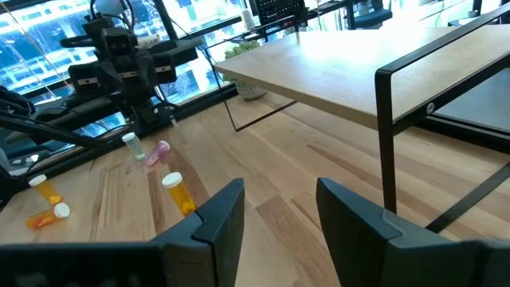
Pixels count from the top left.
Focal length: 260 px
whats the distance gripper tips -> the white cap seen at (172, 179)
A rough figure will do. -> I'd put it at 27 centimetres.
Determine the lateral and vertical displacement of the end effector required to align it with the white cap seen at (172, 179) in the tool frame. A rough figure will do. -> It's 13 centimetres left and 11 centimetres down.
